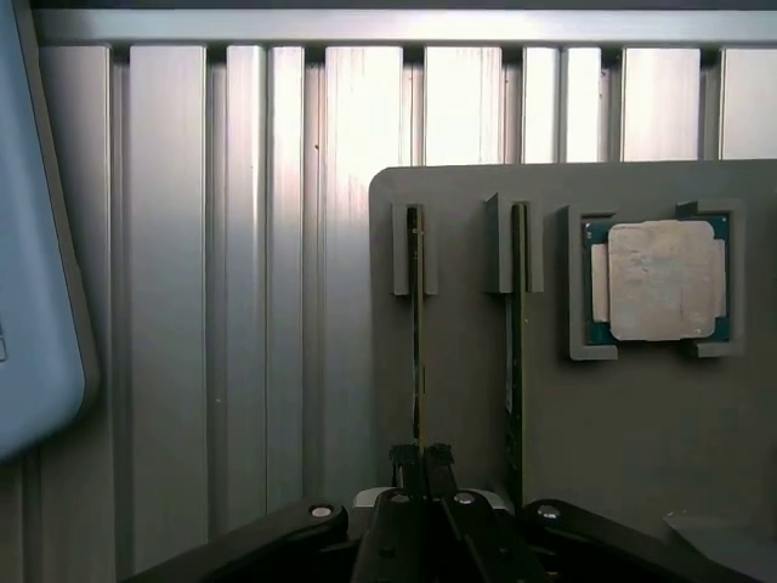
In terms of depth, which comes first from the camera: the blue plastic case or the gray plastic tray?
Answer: The blue plastic case.
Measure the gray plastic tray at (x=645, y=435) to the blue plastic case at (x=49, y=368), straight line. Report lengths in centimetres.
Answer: 22.1 centimetres.
